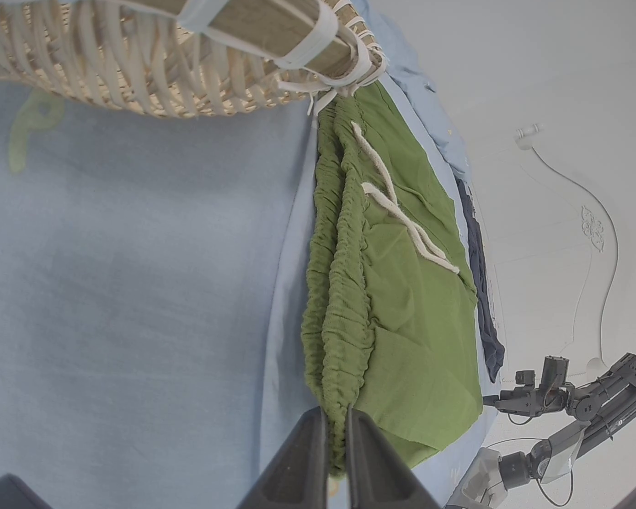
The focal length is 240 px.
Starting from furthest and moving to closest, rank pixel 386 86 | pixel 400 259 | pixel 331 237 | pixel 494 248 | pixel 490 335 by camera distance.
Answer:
pixel 494 248 > pixel 490 335 > pixel 386 86 > pixel 400 259 > pixel 331 237

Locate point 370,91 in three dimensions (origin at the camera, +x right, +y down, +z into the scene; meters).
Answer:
(0.057, -0.191, 0.248)

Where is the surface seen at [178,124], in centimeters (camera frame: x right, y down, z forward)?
(-6.8, -6.5, 10.1)

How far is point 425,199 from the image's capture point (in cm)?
24.7

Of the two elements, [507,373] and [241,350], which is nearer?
[241,350]

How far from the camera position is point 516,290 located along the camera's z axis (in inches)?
32.88

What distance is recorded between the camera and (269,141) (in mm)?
144

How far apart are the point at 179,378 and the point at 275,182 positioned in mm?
111

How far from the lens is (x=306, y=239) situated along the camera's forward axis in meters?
0.140

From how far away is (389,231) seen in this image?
0.167m

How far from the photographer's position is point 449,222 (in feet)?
0.936

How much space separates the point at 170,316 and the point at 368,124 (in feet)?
0.704

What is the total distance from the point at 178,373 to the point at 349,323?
74mm

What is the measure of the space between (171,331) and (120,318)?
0.062 feet

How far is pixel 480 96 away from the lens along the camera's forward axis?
4.490 ft

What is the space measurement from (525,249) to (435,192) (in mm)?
998

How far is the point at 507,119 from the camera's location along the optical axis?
117.2 cm

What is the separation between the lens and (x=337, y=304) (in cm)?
10.3

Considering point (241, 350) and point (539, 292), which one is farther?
point (539, 292)

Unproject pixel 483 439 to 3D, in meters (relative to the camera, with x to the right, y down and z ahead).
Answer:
(0.422, 0.462, 0.404)

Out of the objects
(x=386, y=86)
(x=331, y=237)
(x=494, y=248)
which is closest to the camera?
(x=331, y=237)

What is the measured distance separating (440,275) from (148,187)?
0.852ft

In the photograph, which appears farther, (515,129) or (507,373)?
(515,129)
